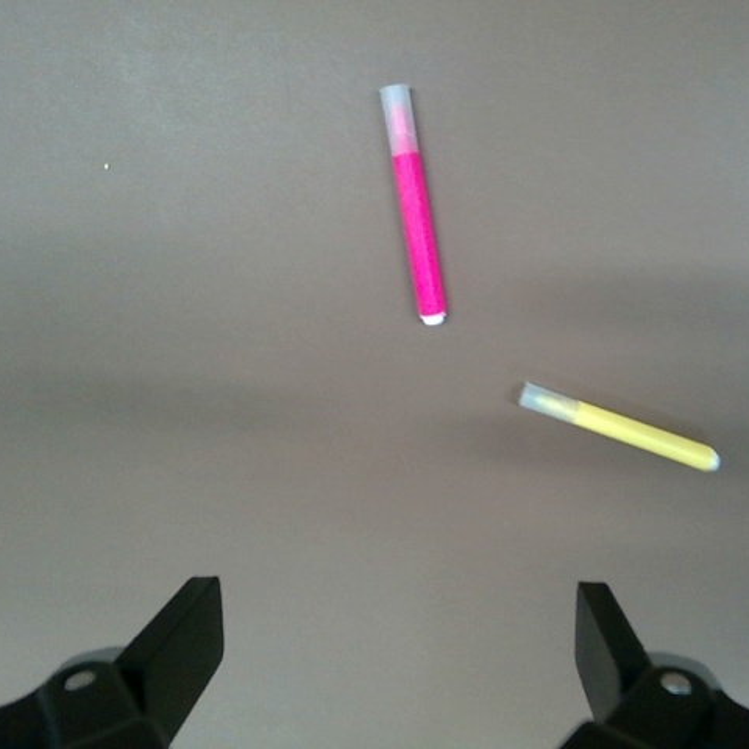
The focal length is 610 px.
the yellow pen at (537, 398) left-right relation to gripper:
right
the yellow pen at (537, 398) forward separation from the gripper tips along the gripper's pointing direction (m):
0.220
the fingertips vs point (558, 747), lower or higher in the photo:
higher
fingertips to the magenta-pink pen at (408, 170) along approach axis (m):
0.190
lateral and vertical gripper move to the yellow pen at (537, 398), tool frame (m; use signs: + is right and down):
0.071, -0.021
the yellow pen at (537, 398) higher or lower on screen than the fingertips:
higher
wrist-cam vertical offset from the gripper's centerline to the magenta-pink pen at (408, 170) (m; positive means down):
-0.153
